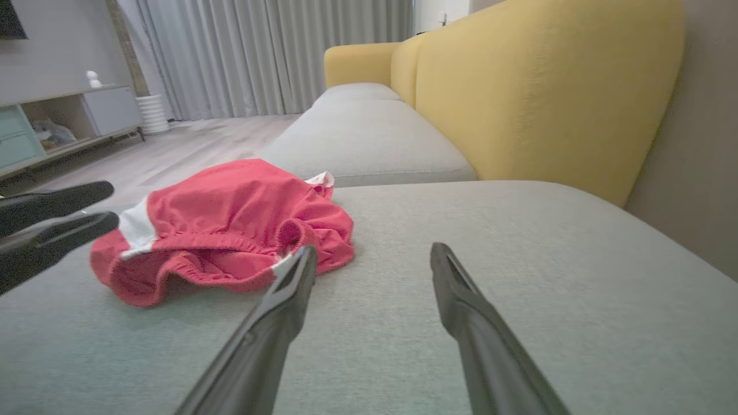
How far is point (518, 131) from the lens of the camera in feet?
1.816

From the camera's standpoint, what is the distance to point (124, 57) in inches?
101.15

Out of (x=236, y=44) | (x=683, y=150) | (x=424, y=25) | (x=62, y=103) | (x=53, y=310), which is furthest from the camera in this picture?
(x=236, y=44)

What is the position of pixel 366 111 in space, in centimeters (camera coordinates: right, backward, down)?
(-1.2, -109.8, -46.1)

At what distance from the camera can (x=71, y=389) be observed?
17.6 cm

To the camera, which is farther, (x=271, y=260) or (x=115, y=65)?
(x=115, y=65)

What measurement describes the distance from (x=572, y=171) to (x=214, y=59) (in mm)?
3858

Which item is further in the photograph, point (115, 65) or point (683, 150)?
point (115, 65)

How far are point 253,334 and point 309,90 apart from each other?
3.788 meters

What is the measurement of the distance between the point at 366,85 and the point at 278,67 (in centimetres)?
150.7

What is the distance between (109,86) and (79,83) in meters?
0.364

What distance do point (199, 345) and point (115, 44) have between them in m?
3.831

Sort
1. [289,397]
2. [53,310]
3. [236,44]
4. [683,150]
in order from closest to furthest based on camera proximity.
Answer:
1. [289,397]
2. [53,310]
3. [683,150]
4. [236,44]

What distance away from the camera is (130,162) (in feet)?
6.619

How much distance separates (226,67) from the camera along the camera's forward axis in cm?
321.6

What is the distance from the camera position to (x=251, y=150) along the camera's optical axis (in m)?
2.095

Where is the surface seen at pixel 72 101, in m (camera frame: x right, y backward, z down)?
(-2.185, -1.968, -0.947)

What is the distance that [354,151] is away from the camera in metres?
0.680

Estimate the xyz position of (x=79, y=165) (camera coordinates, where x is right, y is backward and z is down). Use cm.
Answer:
(-218.4, -204.8, -49.3)

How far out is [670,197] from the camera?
534 mm

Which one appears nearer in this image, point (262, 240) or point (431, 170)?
point (262, 240)

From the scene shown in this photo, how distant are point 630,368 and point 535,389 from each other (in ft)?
0.648

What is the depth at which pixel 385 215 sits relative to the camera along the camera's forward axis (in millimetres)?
349
